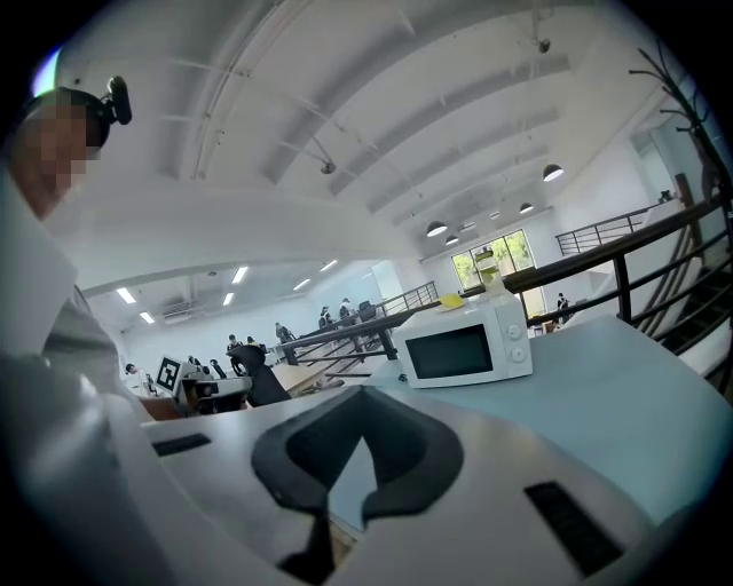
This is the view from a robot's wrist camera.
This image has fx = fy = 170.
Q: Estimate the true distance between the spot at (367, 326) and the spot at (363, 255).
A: Around 3170 millimeters, point to point.
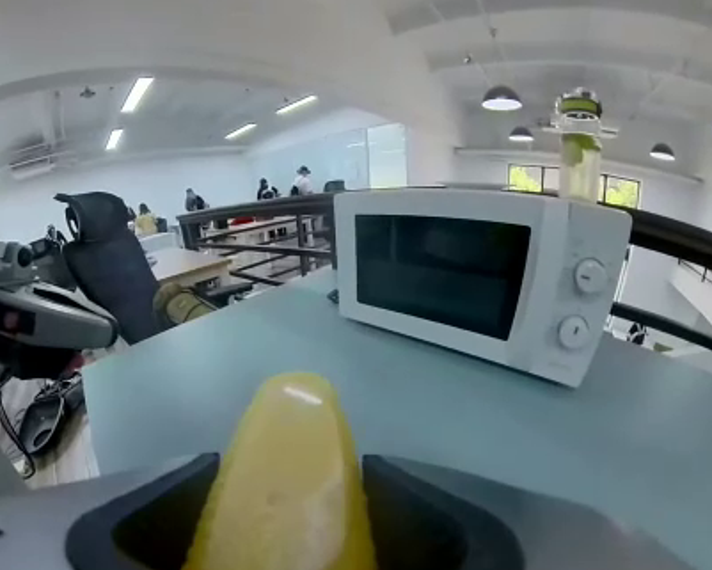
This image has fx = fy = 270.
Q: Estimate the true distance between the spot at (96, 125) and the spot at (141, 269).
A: Around 6096 millimeters, point to point.
